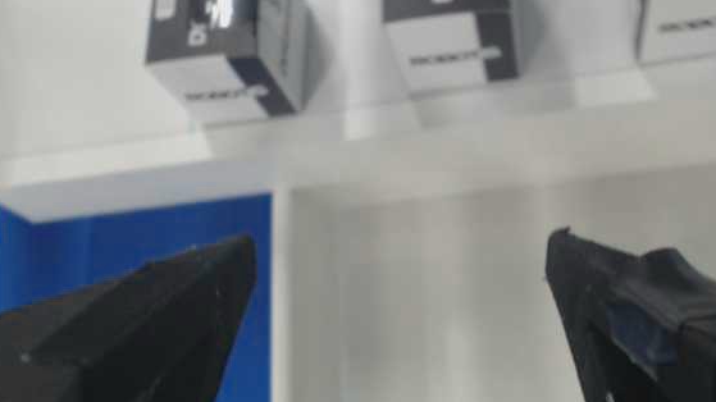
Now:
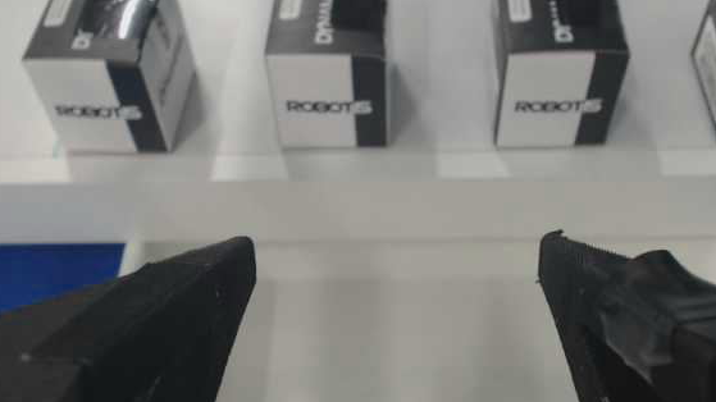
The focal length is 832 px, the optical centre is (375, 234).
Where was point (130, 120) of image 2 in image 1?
[257, 97]
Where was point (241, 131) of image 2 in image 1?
[366, 77]
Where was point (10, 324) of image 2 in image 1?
on the gripper
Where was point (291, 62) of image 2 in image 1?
[410, 27]
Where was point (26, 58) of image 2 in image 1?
[147, 62]
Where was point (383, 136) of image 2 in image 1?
[514, 68]
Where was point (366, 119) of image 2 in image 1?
[496, 61]
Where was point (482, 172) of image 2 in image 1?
[624, 96]
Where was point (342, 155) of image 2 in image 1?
[473, 93]
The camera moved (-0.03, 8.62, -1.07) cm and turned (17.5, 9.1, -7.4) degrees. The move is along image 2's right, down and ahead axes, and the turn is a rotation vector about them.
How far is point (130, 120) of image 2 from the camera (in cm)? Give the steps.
Same point in image 1: (257, 97)
Lens distortion: small
With the camera's turn undone = (257, 97) rotated by (-17.5, -9.1, 7.4) degrees = (121, 329)
Parallax in y = 329 - 120 = 209 px
Pixels from centre = 329 - 234 = 95 px
Depth = (focal length * move down - pixels from centre * move ahead) / parallax = (832 * 8.62 - 95 * (-1.07)) / 209 = (7171.84 - (-101.65)) / 209 = 7273.49 / 209 = 34.8 cm
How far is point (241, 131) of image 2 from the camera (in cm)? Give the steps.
Same point in image 1: (366, 77)
Lens distortion: small
With the camera's turn undone = (366, 77) rotated by (-17.5, -9.1, 7.4) degrees = (237, 324)
Parallax in y = 324 - 131 = 193 px
Pixels from centre = 324 - 234 = 90 px
Depth = (focal length * move down - pixels from centre * move ahead) / parallax = (832 * 8.62 - 90 * (-1.07)) / 193 = (7171.84 - (-96.3)) / 193 = 7268.14 / 193 = 37.7 cm
